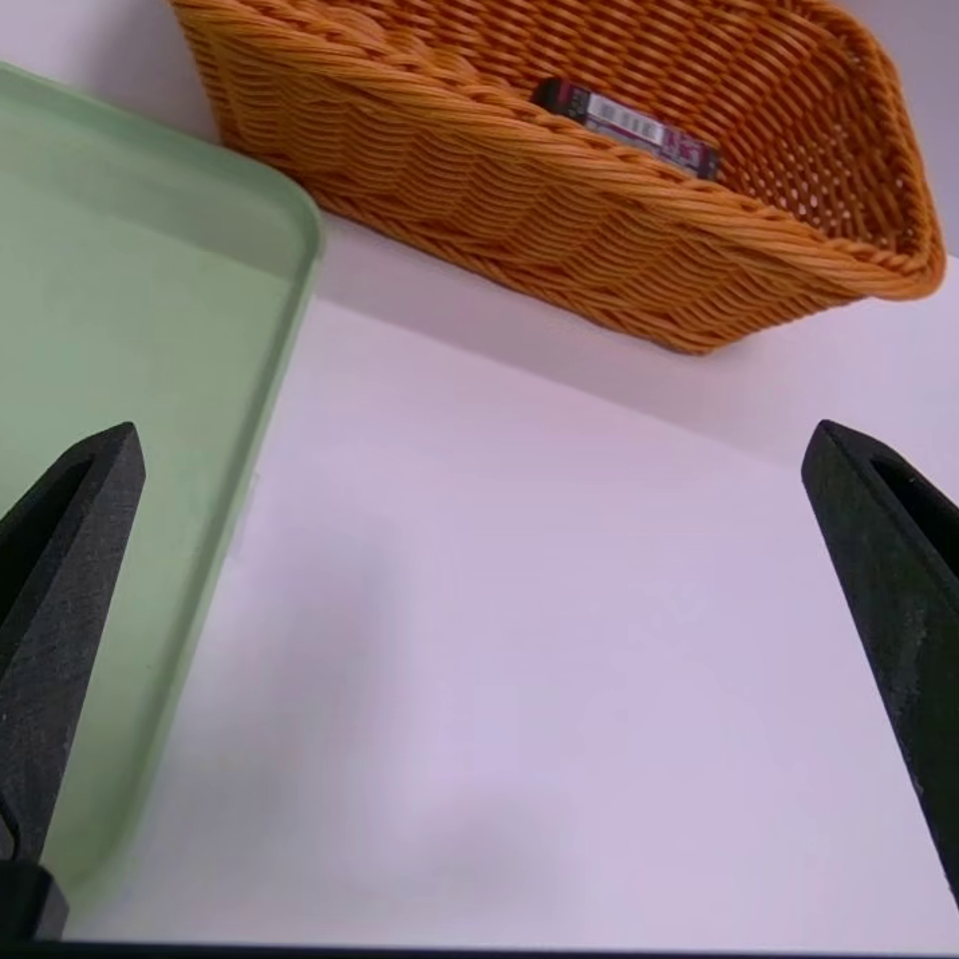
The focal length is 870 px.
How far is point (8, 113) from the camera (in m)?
0.31
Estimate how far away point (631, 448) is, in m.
0.33
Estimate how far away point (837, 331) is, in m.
0.41
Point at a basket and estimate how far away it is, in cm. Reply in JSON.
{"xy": [367, 89], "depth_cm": 25.7}
